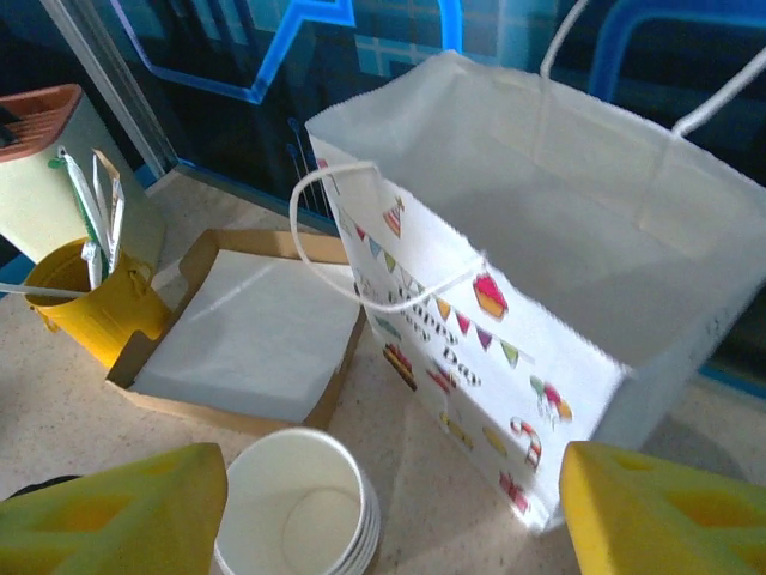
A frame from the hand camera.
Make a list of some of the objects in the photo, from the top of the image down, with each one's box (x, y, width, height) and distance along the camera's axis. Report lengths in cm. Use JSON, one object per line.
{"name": "white paper gift bag", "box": [291, 12, 475, 519], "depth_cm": 24.9}
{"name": "beige container", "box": [0, 85, 164, 183], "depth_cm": 47.9}
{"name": "cardboard box", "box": [107, 230, 258, 205], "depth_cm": 54.5}
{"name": "yellow metal bucket", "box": [25, 238, 145, 130], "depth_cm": 45.0}
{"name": "white paper cup", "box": [215, 428, 166, 147], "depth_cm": 34.0}

